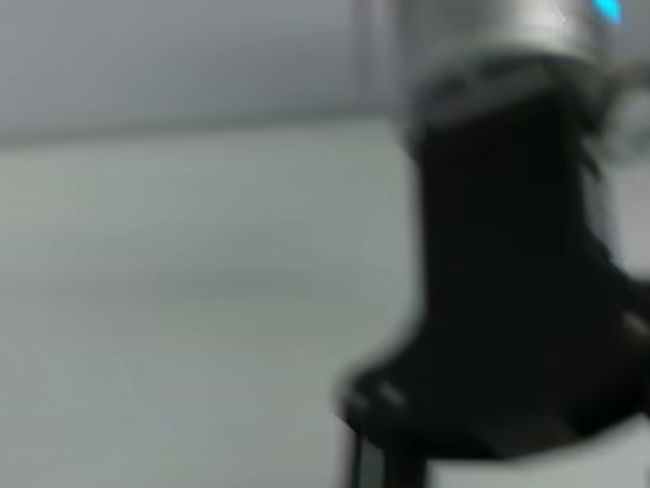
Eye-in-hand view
pixel x=214, y=428 depth (from camera): 61 centimetres.
pixel x=110, y=474 depth (from camera): 58 centimetres.
pixel x=268, y=217 depth (from camera): 77 centimetres.
pixel x=110, y=265 depth (from camera): 74 centimetres.
pixel x=197, y=435 depth (from camera): 60 centimetres.
